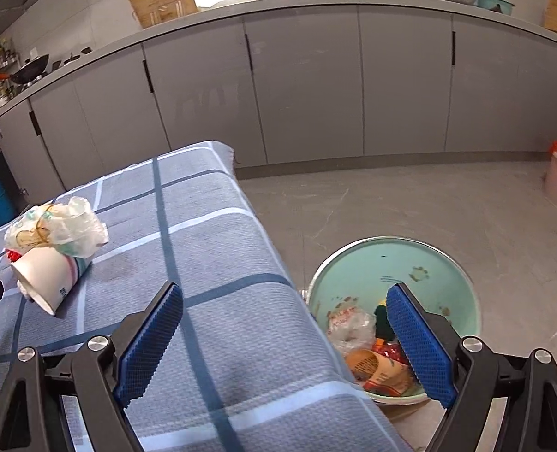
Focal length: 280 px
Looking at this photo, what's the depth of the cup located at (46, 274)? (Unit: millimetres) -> Estimated at 198 millimetres.
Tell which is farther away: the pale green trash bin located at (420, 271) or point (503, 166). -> Point (503, 166) is the more distant one.
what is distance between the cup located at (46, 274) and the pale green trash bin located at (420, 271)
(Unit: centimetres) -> Somewhere around 45.4 centimetres.
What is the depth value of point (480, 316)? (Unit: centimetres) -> Roughly 25.7 centimetres from the viewpoint.
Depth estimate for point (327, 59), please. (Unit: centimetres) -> It's 92.1 centimetres away.
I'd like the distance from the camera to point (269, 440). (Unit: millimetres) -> Roughly 126 millimetres from the viewpoint.
